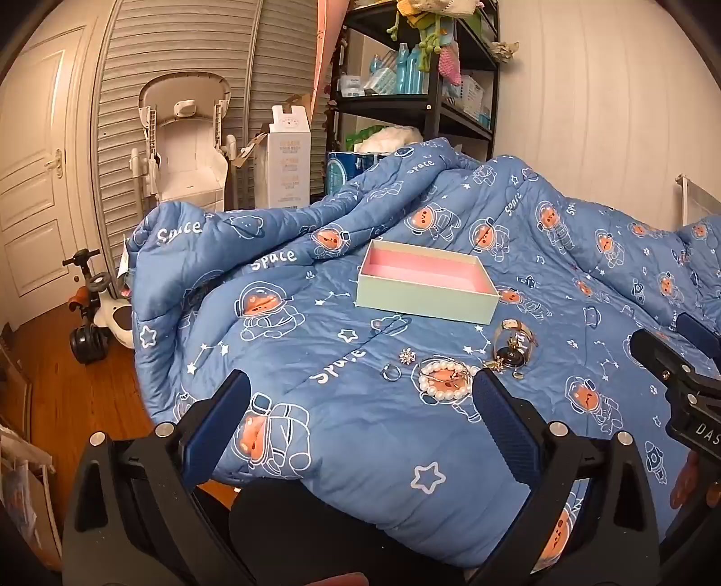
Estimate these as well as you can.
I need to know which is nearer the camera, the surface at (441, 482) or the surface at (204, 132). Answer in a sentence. Of the surface at (204, 132) and the surface at (441, 482), the one nearer the lens is the surface at (441, 482).
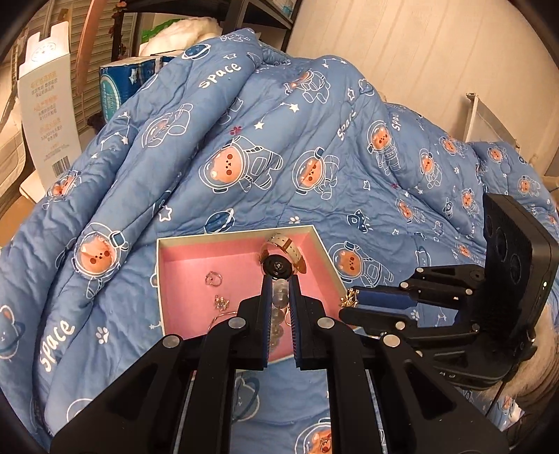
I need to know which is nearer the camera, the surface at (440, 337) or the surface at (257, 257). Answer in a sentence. Of the surface at (257, 257) and the surface at (440, 337), the one nearer the lens is the surface at (440, 337).
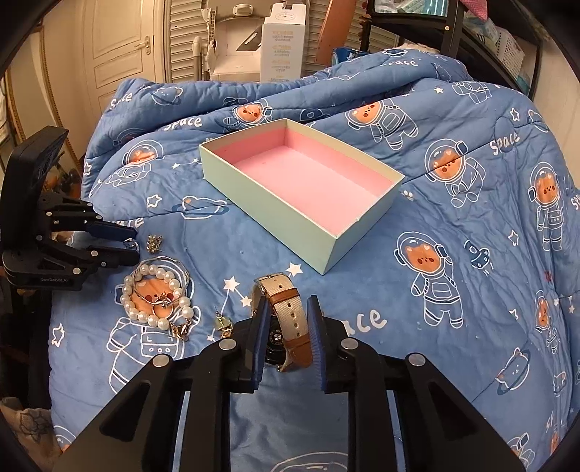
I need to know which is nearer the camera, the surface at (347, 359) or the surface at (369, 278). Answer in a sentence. Of the surface at (369, 278) and the surface at (347, 359), the one nearer the lens is the surface at (347, 359).
